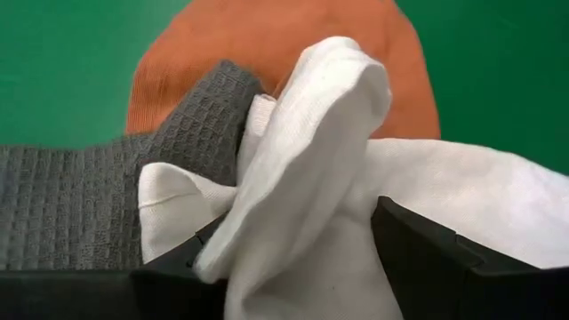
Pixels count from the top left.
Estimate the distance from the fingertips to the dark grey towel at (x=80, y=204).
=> 87 millimeters
